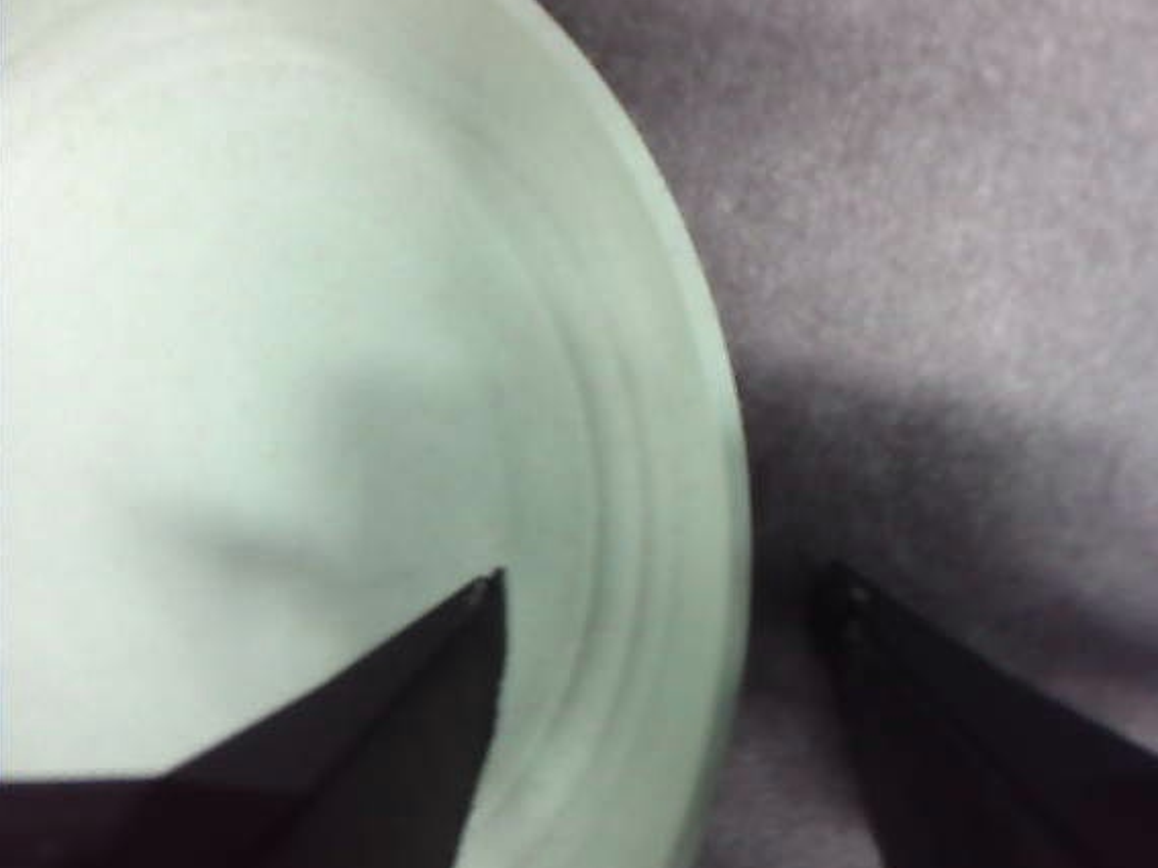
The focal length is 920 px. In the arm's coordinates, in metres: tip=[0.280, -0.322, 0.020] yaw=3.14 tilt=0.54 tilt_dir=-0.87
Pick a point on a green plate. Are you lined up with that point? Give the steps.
Green plate: pixel (362, 331)
Going straight down, the gripper lands at: (666, 596)
Error right in the picture ~ -0.051 m
Error up in the picture ~ 0.041 m
Picture right, in the arm's axes = (cos(yaw), sin(yaw)) = (cos(3.14), sin(3.14)) = (-1.000, 0.002)
Picture up, in the arm's axes = (-sin(yaw), cos(yaw)) = (-0.002, -1.000)
Move = error right * picture right + error up * picture up = -0.051 * (-1.000, 0.002) + 0.041 * (-0.002, -1.000) = (0.051, -0.041) m
Goal = tip + move = (0.280, -0.322) + (0.051, -0.041) = (0.331, -0.363) m
Length of the move = sqrt(0.051**2 + (-0.041)**2) = 0.065 m
Lined up (within 0.02 m)? 0.065 >= 0.02, so no
